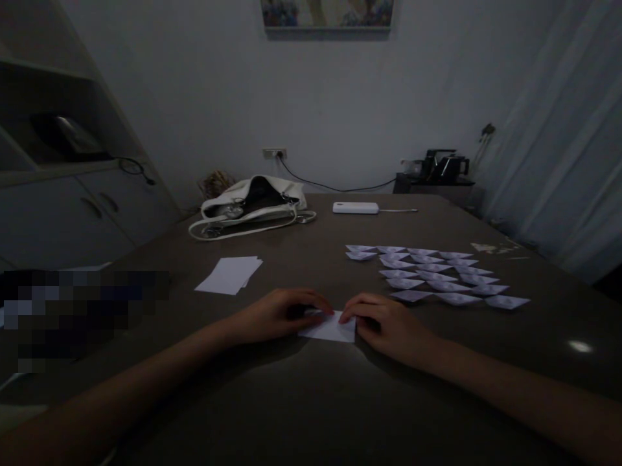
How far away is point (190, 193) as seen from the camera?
1301 millimetres

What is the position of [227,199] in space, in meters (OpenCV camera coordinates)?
(-0.219, -0.119, 0.578)

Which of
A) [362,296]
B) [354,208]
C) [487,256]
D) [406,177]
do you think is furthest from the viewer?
[406,177]

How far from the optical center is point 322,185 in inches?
57.84

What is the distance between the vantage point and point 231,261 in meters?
0.433

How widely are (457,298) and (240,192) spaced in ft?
1.930

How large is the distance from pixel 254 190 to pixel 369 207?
1.223ft

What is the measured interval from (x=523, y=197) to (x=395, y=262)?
1214 mm

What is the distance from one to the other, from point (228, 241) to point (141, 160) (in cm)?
89.2

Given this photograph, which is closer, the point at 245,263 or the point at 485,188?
the point at 245,263

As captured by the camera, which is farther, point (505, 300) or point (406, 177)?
point (406, 177)

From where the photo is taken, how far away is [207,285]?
14.74 inches

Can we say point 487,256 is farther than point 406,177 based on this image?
No

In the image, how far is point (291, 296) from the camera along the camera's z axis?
0.880 ft

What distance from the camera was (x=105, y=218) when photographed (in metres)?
1.036

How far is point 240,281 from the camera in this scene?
37.8 cm

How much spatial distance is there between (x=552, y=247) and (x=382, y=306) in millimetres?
1177

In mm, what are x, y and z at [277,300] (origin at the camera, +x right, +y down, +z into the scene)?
(-41, 112, 262)

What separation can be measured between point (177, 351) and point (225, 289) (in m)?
0.142

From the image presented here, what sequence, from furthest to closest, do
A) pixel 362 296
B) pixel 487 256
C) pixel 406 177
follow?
pixel 406 177 > pixel 487 256 > pixel 362 296

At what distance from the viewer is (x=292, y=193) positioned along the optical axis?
62.5 cm

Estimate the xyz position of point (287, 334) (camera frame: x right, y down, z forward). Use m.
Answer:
(-0.027, 0.161, 0.250)

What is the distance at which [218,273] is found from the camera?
40.3 cm
